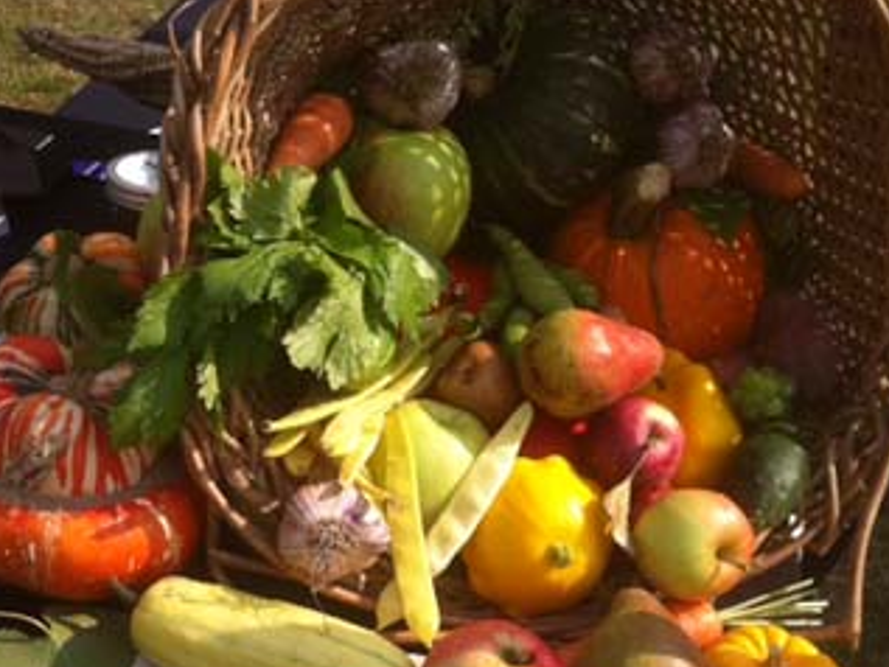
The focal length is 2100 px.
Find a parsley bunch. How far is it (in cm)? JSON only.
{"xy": [273, 301], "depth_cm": 109.3}
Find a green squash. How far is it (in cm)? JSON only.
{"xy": [551, 121], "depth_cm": 124.0}
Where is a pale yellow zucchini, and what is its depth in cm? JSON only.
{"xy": [273, 654], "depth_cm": 106.6}
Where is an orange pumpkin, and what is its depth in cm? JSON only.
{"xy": [49, 486], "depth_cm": 111.9}
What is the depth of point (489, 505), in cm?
112.4
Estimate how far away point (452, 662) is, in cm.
104.6
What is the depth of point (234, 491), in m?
1.125
